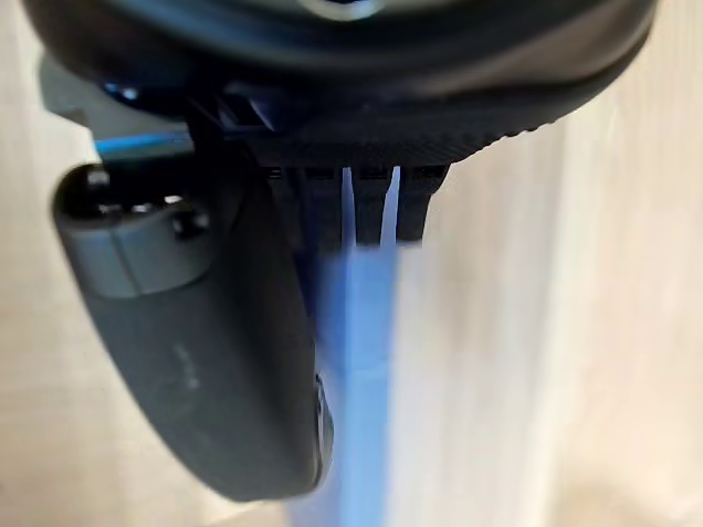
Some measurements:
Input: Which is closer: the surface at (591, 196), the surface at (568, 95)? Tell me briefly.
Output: The surface at (568, 95).
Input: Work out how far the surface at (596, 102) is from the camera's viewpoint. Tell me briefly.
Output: The surface at (596, 102) sits about 12.6 cm away.
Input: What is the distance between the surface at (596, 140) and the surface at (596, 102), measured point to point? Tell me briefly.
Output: I get 1.4 cm.
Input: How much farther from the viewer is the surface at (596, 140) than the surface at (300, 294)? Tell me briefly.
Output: Roughly 5.2 cm.
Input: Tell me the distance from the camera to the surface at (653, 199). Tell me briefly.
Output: I'd say 14.2 cm.
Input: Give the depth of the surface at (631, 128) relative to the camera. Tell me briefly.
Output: Close to 13.3 cm.
